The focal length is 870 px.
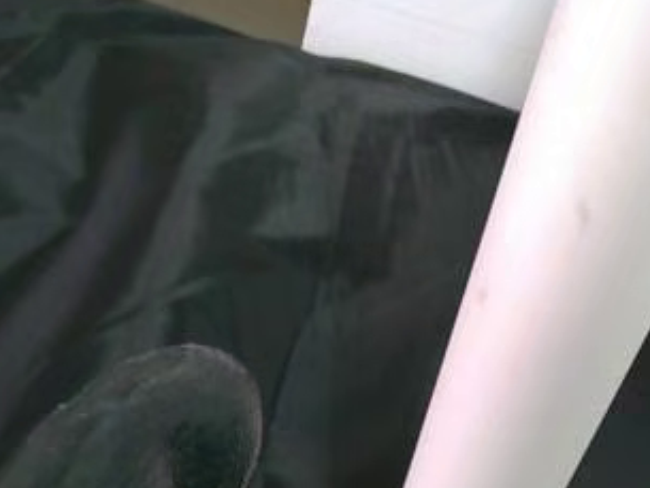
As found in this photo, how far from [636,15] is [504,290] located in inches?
1.45

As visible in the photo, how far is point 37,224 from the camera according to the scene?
360 millimetres

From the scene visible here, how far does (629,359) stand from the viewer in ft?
0.382

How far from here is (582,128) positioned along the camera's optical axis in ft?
0.323

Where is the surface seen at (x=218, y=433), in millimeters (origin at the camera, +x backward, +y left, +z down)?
(-86, 10, 19)

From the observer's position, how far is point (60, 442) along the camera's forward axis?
75mm

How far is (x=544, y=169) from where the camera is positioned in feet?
0.337

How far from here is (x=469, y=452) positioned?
12.4cm

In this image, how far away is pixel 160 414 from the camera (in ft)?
0.257

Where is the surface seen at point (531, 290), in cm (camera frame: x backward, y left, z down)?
(-10.8, -2.6, 0.6)

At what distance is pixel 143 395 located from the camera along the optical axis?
8.2 cm

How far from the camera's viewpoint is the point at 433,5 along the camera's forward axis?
0.638m

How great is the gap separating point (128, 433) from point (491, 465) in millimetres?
66

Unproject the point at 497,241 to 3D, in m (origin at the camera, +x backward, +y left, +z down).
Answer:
(-0.111, -0.022, 0.000)
